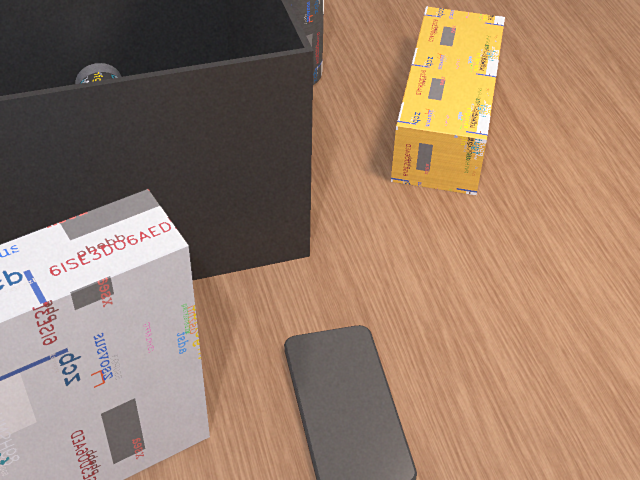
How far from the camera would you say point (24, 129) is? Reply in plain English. Somewhere near 690 millimeters.
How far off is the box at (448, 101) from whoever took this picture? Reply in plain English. It's 917 millimeters away.
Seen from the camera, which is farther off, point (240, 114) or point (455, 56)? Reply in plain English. I'd go with point (455, 56).
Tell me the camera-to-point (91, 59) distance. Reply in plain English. 1011 millimeters or so.
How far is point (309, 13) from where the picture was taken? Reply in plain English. Roughly 966 millimeters.
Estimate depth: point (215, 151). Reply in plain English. 755 millimeters from the camera.
